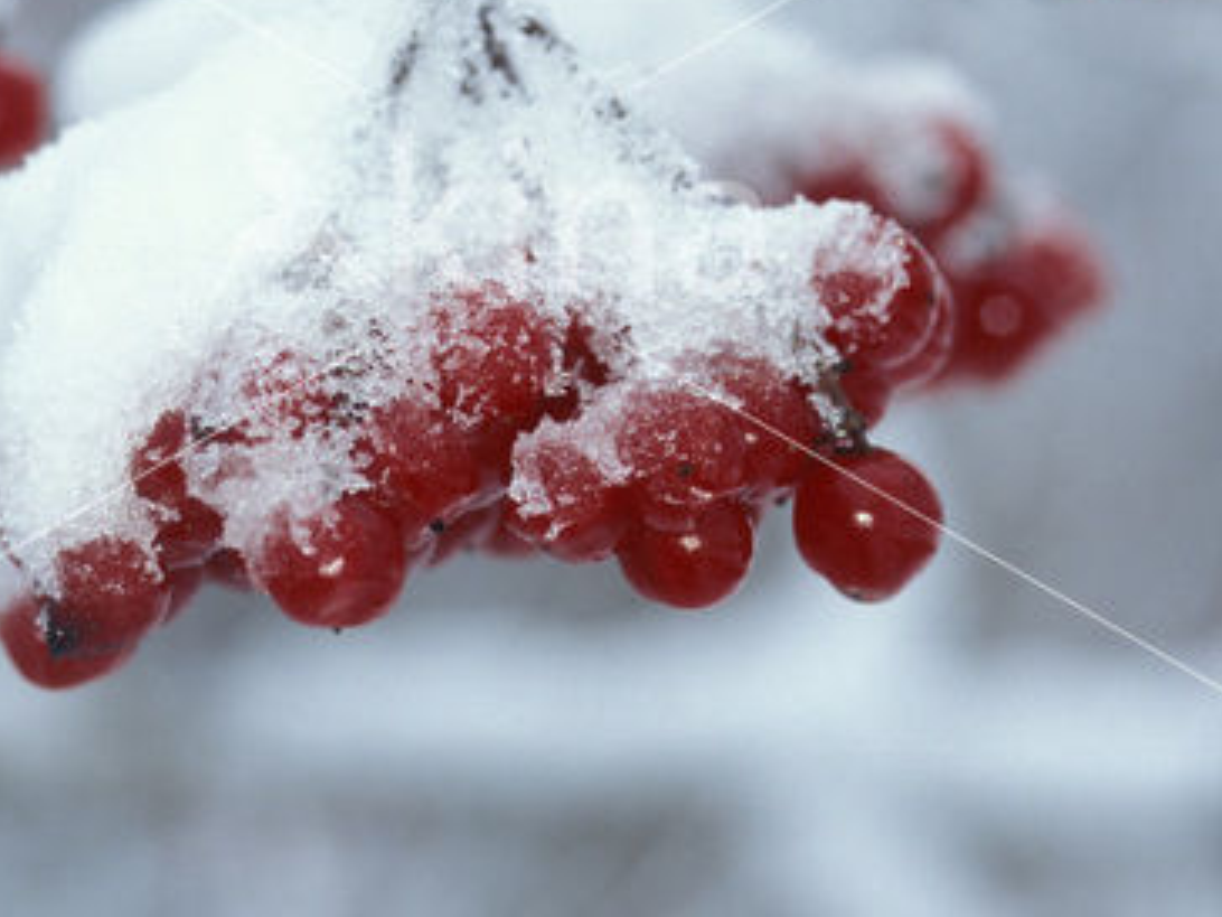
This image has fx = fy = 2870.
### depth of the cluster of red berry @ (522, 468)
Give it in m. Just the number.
0.176

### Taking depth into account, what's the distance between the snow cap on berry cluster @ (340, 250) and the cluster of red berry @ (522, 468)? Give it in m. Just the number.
0.018

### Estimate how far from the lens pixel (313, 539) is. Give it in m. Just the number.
0.173

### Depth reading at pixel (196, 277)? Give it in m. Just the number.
0.181

